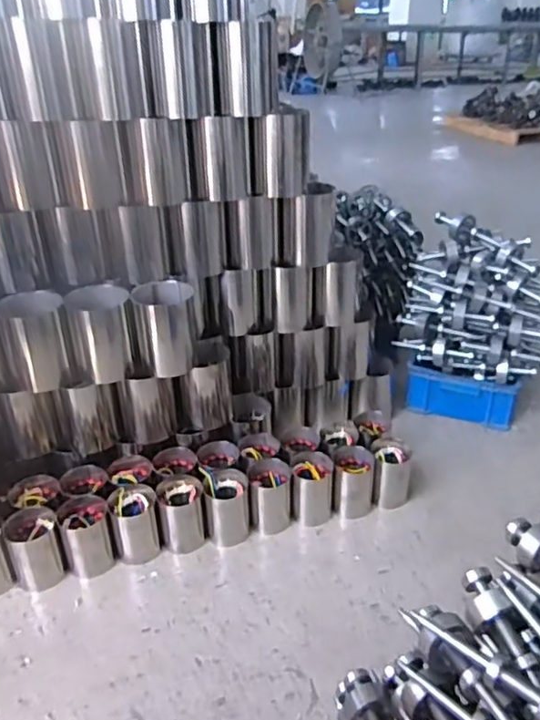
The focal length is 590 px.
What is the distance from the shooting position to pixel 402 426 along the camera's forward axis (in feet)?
5.042

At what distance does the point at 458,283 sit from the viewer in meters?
1.404

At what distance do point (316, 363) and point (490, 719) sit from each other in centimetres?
97.4

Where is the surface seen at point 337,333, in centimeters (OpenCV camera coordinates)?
(16.4, -6.6, 142.5)

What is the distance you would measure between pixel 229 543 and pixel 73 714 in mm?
383

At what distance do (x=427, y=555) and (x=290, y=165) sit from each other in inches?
32.38

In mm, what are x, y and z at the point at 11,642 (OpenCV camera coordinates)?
(-438, 481, 1066)

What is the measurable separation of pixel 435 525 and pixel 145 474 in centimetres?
61.9

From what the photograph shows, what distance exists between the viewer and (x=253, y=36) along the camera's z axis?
104.8cm

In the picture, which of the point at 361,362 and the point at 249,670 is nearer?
the point at 249,670

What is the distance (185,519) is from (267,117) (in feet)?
2.616

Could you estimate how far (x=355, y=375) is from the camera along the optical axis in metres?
1.487

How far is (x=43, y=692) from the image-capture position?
0.993 m

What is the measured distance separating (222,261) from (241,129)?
273mm

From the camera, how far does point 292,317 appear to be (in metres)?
1.372

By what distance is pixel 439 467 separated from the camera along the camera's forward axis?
1427 mm

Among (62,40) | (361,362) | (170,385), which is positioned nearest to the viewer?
(62,40)

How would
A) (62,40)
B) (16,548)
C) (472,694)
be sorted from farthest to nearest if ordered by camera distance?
(16,548) → (62,40) → (472,694)

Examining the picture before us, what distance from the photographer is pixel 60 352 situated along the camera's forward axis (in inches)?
46.25

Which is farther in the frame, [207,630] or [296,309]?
[296,309]

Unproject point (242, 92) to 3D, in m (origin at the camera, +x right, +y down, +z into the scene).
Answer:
(-0.050, -0.498, 1.098)

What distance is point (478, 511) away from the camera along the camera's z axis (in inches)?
50.57

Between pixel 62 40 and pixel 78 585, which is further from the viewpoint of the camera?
pixel 78 585
